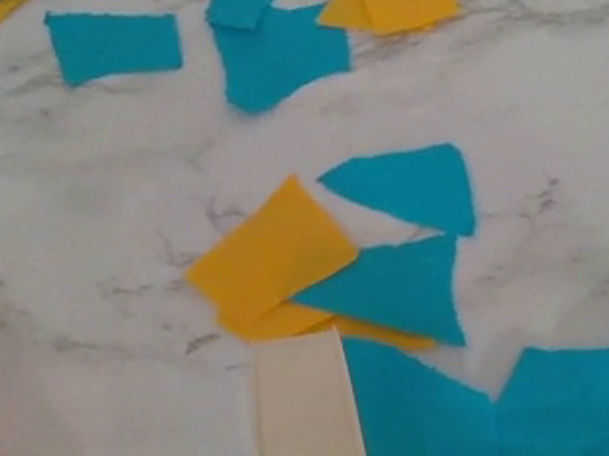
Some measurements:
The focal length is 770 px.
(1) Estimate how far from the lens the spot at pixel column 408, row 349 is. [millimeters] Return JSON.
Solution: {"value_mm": 291}
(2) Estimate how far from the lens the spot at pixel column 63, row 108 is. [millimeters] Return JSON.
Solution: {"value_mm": 375}
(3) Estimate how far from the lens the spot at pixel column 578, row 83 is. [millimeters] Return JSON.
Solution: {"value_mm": 334}
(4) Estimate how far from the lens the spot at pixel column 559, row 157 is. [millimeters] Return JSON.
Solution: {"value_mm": 319}
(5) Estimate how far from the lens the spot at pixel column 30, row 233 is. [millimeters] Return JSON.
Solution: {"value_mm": 345}
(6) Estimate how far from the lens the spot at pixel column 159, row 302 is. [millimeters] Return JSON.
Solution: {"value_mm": 319}
